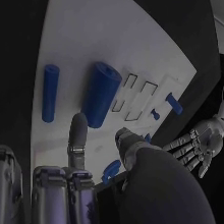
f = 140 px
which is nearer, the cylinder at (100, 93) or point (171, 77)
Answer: The cylinder at (100, 93).
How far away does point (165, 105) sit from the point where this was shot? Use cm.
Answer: 33.8 centimetres.
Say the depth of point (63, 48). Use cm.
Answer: 11.9 centimetres.
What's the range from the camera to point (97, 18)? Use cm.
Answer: 12.4 centimetres.
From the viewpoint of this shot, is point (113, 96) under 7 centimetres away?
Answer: Nope.
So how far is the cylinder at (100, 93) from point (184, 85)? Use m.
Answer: 0.296 metres.
